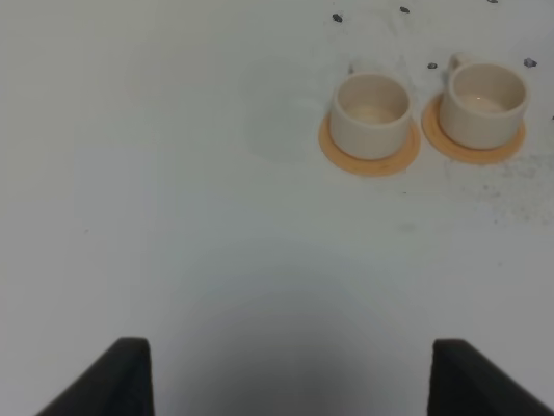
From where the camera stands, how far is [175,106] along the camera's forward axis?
0.479 m

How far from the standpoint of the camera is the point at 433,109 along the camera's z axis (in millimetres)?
469

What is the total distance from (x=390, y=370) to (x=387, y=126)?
0.155m

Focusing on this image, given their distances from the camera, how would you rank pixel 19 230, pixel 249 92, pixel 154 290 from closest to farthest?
1. pixel 154 290
2. pixel 19 230
3. pixel 249 92

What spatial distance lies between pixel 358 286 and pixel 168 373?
123mm

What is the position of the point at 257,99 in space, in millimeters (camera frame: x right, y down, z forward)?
(-15, -84, 485)

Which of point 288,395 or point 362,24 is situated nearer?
point 288,395

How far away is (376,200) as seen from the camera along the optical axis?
0.427 metres

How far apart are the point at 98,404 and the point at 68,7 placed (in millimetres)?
522

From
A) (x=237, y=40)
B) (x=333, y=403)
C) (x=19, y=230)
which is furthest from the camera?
(x=237, y=40)

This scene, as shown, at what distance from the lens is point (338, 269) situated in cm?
39.5

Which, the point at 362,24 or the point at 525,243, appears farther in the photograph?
the point at 362,24

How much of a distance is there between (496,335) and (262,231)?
155 mm

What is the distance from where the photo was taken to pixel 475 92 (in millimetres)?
463

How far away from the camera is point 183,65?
1.664 feet

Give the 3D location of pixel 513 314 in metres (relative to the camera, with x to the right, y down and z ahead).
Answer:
(0.140, 0.063, 0.376)

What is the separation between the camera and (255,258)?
1.310ft

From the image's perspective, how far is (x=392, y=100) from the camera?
1.474ft

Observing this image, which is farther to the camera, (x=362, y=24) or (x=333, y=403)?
(x=362, y=24)

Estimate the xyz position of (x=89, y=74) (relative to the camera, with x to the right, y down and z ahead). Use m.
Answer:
(-0.147, -0.105, 0.500)

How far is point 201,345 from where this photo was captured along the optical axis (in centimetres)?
36.4

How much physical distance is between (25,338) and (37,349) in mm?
11

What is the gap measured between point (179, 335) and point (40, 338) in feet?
0.261
